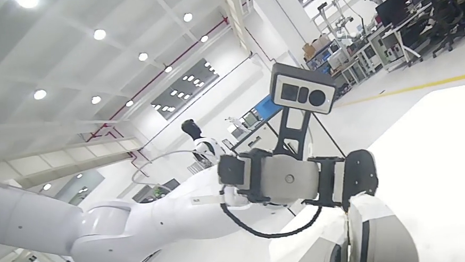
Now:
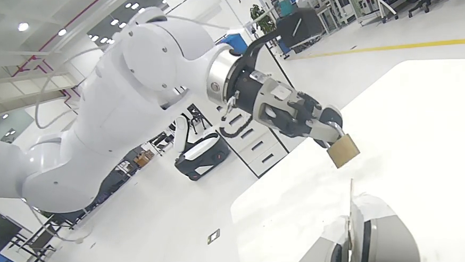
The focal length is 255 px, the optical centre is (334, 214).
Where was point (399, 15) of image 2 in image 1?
[423, 58]
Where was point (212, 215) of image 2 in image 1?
[254, 257]
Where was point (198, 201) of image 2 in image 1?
[243, 244]
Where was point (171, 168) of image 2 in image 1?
[220, 215]
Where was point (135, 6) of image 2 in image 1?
[191, 78]
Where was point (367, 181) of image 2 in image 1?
[399, 208]
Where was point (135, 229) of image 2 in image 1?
out of view
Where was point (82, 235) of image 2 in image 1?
out of view
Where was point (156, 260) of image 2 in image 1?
out of view
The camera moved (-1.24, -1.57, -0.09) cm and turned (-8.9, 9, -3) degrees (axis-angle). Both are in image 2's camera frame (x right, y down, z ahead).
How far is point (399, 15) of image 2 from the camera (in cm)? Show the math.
Same point in image 1: (423, 58)
Lens distortion: too large to triangulate
Depth ≈ 433.2 cm
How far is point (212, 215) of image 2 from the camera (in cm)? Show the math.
Same point in image 1: (254, 257)
Lens distortion: small
Corrected for the turn = (254, 257) rotated by (8.9, -9, 3) degrees = (207, 213)
Shift in x = 207 - 212 = -5 px, too small to triangulate
Depth ≈ 275.5 cm
